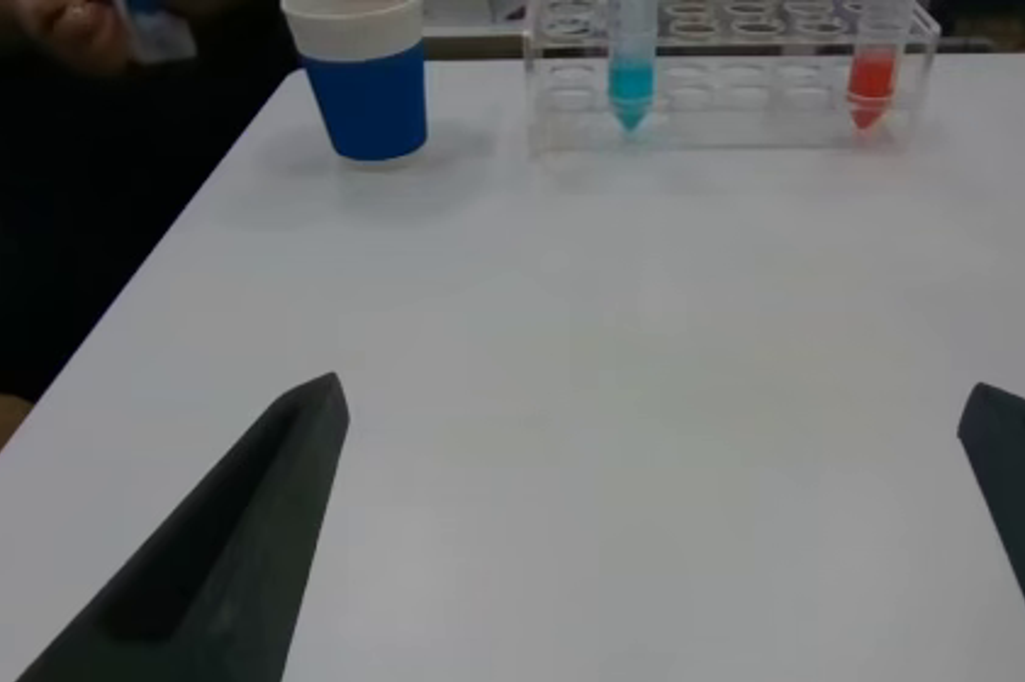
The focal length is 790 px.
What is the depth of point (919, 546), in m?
0.275
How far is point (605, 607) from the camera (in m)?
0.258
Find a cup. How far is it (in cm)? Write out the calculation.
Position in the image: (373, 93)
Endpoints: (309, 82), (421, 78)
Span in pixels = √((421 − 309)² + (82 − 78)²) = 112 px
Physical span ≈ 6.2 cm
Distance from the camera = focal length × physical span ÷ span in pixels = 790 × 6.2 ÷ 112 = 43.7 cm
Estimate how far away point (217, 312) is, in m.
0.378
